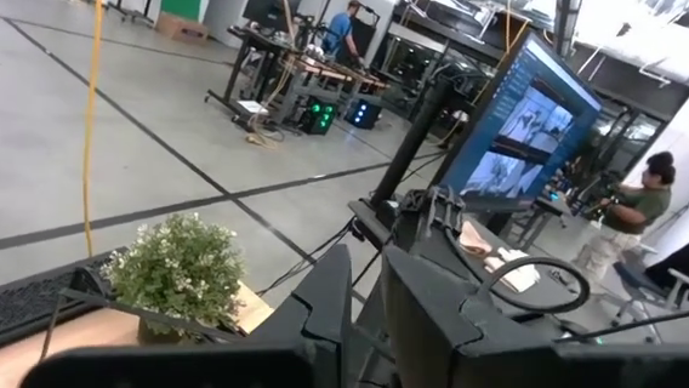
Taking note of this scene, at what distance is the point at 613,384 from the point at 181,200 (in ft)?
9.008

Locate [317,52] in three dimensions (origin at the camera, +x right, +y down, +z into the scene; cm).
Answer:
(-34.3, -175.6, 484.3)

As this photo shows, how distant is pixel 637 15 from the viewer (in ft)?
11.869

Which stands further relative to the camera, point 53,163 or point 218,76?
point 218,76

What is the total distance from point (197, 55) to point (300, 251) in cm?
456.1

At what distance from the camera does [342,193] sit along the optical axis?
12.462 ft

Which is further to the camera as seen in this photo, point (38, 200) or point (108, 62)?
point (108, 62)

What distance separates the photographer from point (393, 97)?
5.734 meters

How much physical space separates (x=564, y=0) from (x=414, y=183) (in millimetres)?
2297

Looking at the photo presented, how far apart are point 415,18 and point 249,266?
438.4 cm

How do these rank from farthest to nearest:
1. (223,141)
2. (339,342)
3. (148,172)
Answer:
(223,141)
(148,172)
(339,342)

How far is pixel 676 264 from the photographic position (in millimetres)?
4011

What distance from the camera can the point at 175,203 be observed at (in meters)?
2.496

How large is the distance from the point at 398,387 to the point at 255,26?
14.581ft

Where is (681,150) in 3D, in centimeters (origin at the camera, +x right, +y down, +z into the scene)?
(402.1, -51.6, 478.3)

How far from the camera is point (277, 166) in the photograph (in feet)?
12.080

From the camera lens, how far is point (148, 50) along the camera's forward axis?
519.0cm

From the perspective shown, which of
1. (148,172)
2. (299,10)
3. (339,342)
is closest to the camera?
(339,342)

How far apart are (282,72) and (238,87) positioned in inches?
26.84

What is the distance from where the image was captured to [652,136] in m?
4.864

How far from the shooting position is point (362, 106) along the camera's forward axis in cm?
594.4

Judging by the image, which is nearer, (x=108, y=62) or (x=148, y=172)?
(x=148, y=172)

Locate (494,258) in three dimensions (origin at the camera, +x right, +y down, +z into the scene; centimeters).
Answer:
(42.5, 18.5, 113.1)
